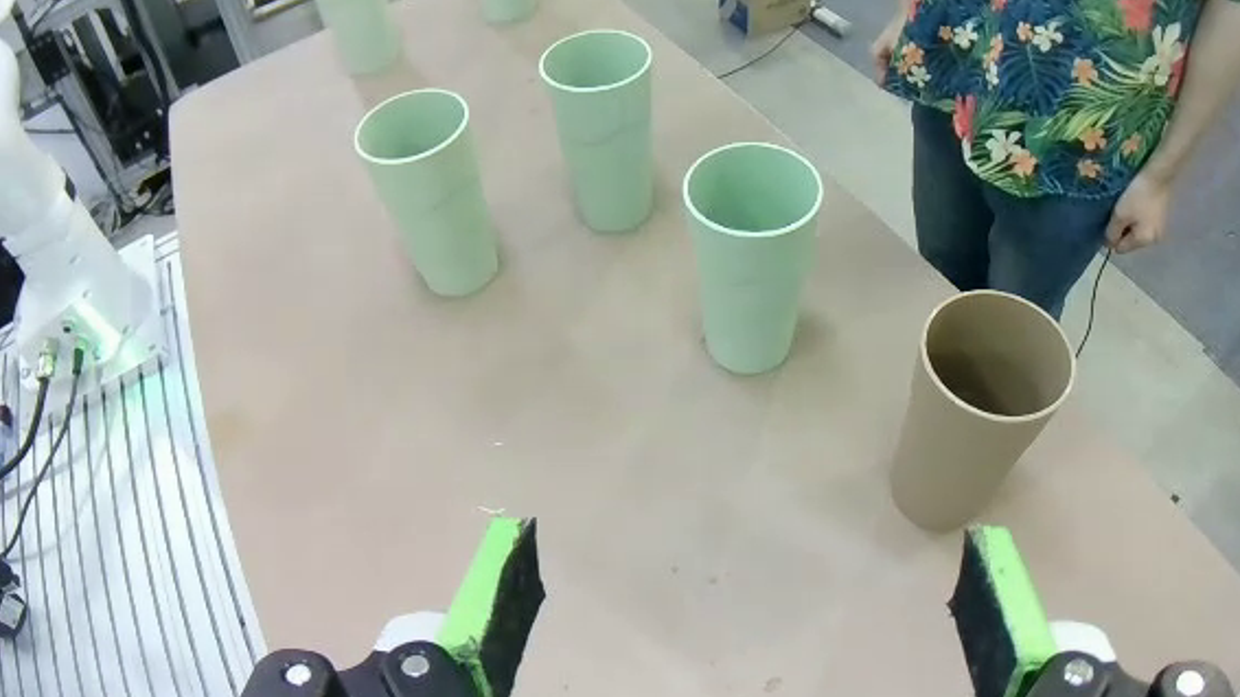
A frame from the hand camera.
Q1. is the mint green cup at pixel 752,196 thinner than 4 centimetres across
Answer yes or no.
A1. No.

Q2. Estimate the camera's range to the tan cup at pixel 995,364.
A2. Roughly 44.7 centimetres.

